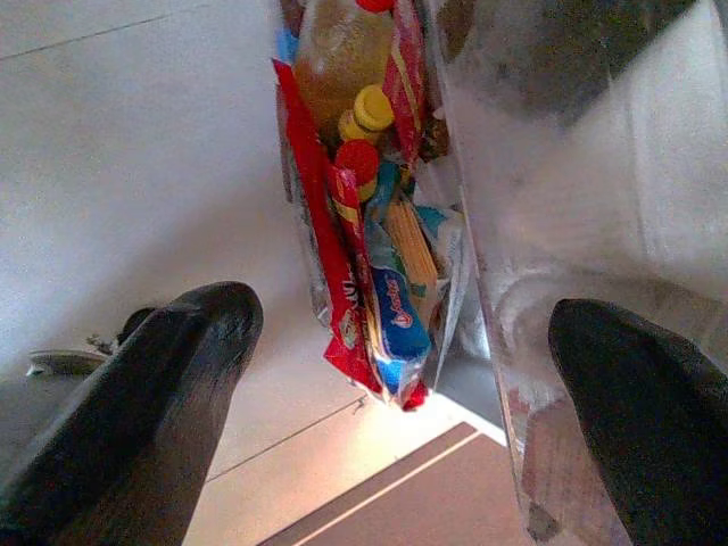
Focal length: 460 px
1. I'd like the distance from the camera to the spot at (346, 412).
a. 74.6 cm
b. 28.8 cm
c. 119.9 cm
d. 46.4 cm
a
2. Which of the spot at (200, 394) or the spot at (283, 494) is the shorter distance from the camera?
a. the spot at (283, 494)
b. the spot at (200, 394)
b
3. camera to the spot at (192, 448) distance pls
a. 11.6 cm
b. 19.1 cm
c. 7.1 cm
c
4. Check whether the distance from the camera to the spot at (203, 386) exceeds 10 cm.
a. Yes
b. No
b
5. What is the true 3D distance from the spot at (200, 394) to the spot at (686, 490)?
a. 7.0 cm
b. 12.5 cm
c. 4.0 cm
a
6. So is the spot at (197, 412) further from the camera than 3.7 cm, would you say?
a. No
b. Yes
b
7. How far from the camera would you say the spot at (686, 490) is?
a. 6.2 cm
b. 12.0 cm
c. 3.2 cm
a
